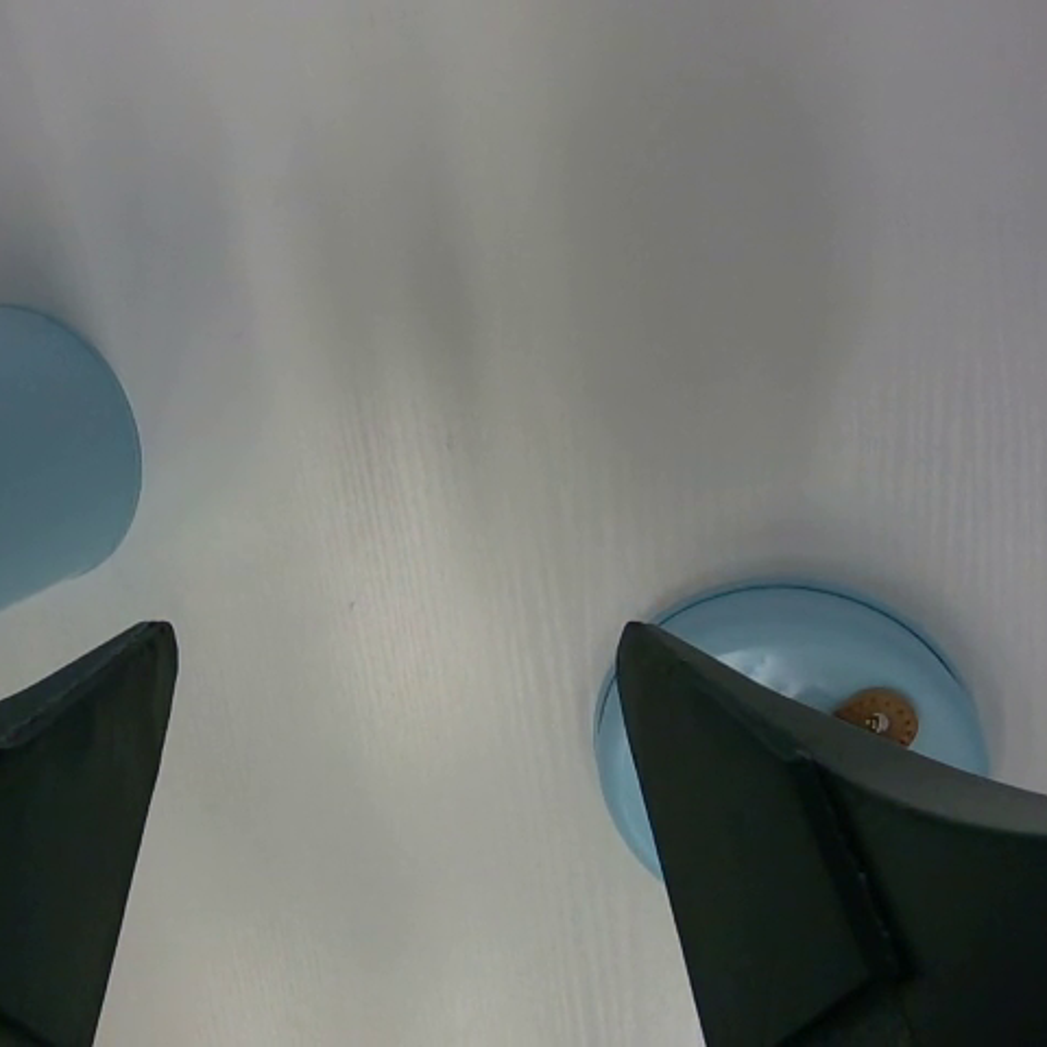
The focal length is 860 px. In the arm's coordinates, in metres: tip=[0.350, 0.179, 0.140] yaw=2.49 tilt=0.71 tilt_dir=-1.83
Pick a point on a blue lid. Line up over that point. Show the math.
Blue lid: pixel (819, 644)
Spot straight below the gripper: (528, 508)
Error right in the picture ≈ 0.084 m
Error up in the picture ≈ -0.031 m
Picture right, in the arm's axes = (cos(yaw), sin(yaw)) = (cos(2.49), sin(2.49)) = (-0.795, 0.606)
Picture up, in the arm's axes = (-sin(yaw), cos(yaw)) = (-0.606, -0.795)
Move = error right × picture right + error up × picture up = 0.084 × (-0.795, 0.606) + (-0.031) × (-0.606, -0.795) = (-0.048, 0.076) m
Target = tip + move = (0.350, 0.179) + (-0.048, 0.076) = (0.302, 0.255) m
Length of the move = √((-0.048)² + 0.076²) = 0.090 m
Lined up already (within 0.02 m)? 0.090 ≥ 0.02, so no
